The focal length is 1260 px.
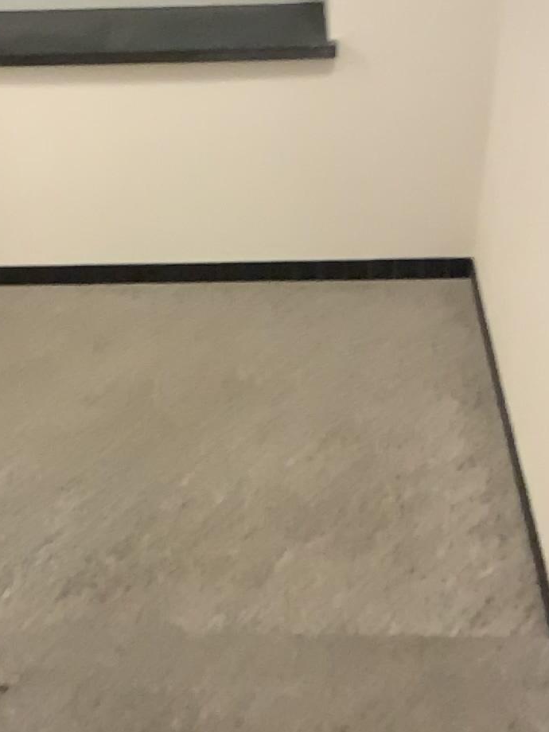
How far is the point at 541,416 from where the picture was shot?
3.61 m

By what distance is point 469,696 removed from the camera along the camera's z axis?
9.70 ft

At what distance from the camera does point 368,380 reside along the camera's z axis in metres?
4.45

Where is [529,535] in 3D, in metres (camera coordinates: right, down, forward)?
(0.73, 0.49, 3.69)

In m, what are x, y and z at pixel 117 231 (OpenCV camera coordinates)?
(-0.61, -0.53, 4.88)

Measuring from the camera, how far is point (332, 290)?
4.85m

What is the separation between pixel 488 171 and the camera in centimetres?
453

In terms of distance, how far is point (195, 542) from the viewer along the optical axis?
3.80m

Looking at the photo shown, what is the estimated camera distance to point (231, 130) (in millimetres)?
4635

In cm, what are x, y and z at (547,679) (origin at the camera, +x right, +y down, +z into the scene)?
(65, 75, 307)

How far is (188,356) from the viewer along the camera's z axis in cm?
456

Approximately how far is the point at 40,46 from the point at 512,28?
1.66 m

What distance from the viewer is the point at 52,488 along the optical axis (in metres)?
4.03
